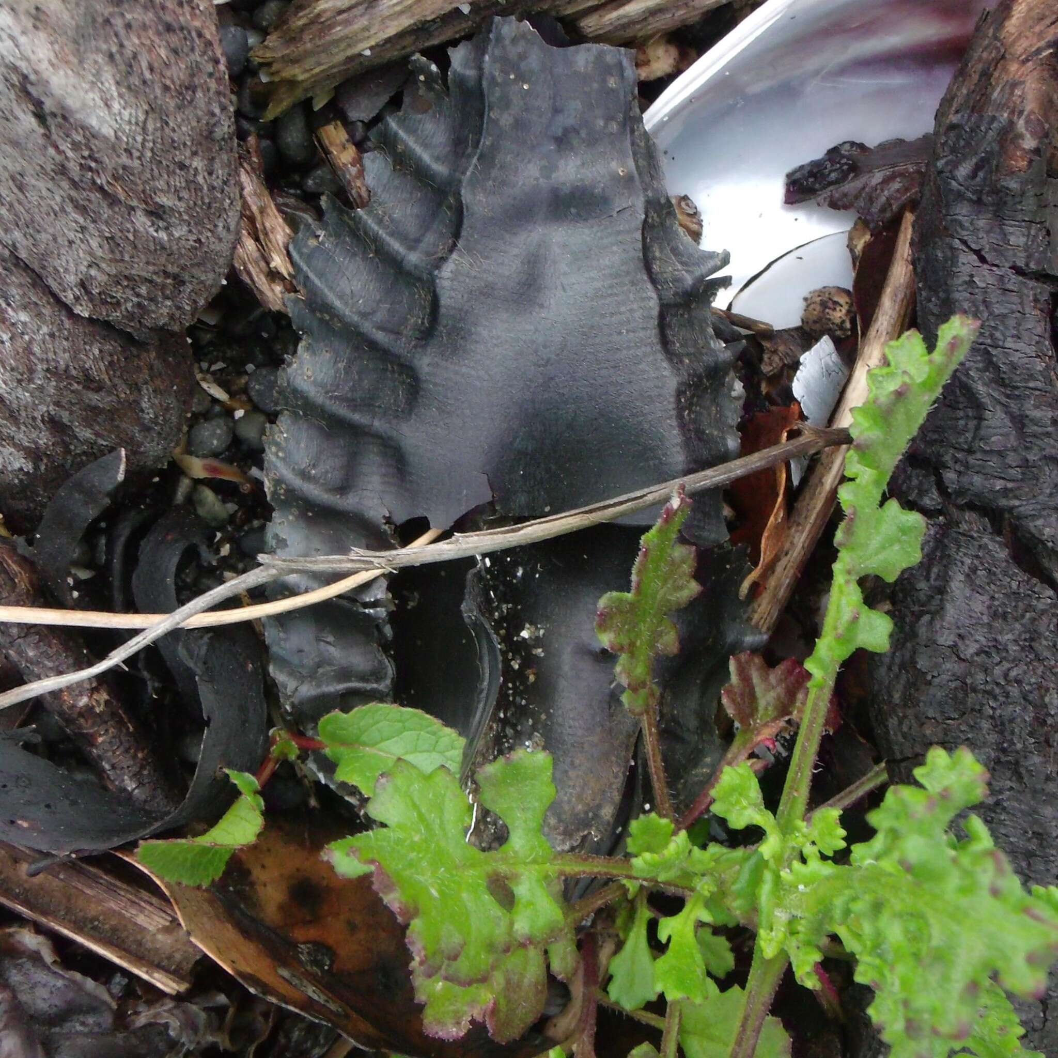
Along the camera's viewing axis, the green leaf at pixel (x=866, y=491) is 17.8 cm out.
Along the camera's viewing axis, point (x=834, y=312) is 23.1 cm out.
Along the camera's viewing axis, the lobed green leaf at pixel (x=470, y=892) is 17.2 cm out.
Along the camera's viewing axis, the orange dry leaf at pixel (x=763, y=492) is 22.0 cm out.
